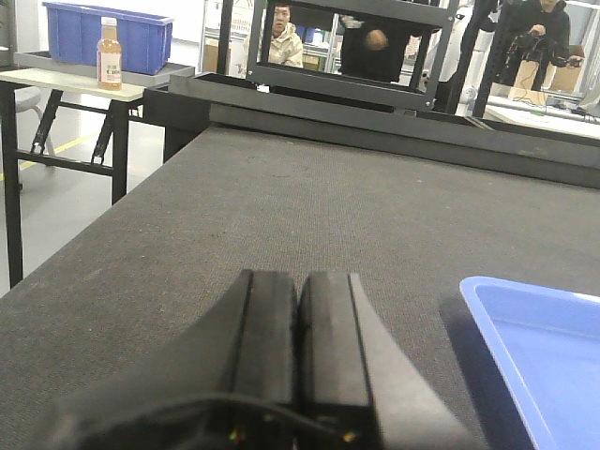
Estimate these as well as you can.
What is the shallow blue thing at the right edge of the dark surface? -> A blue plastic tray
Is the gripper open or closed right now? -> The gripper looks closed, with its two fingers together.
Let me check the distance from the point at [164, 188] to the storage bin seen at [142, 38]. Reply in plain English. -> Looks like 1.007m.
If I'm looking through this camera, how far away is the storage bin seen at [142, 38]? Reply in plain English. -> Around 1.439m.
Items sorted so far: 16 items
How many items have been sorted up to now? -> 16 items
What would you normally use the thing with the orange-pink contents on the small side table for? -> It is a bottle, normally used to hold and pour liquid.
